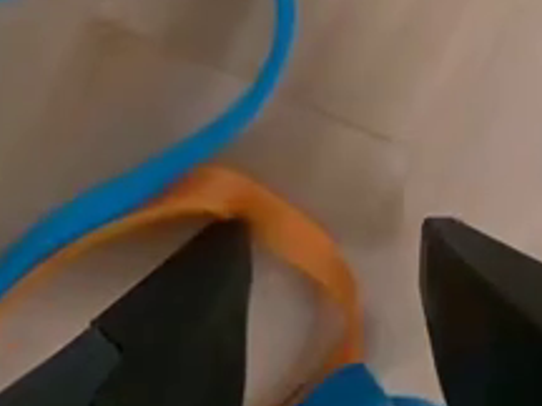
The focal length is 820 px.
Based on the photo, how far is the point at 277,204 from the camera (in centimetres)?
10.3

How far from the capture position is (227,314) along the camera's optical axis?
0.09 metres

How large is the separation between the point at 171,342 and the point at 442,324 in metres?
0.04

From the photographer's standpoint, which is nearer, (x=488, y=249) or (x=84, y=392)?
(x=84, y=392)

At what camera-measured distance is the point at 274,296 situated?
10.9cm

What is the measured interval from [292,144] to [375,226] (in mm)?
18

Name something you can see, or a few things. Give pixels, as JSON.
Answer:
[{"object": "orange band", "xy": [294, 251]}]

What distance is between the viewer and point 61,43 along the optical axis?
0.287 feet

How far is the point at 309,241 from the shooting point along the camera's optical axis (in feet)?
0.35

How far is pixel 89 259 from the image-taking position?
0.326 feet

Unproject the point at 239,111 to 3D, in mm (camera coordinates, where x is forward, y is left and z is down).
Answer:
(96, 4, -11)

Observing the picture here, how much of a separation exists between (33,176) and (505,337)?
5.4 cm

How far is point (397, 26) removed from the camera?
98 millimetres

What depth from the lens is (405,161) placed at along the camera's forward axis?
0.350ft

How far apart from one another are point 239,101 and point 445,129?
2.8cm

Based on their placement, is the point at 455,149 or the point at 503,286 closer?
the point at 503,286

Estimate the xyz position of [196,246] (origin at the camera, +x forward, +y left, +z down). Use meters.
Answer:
(0.093, 0.008, 0.005)
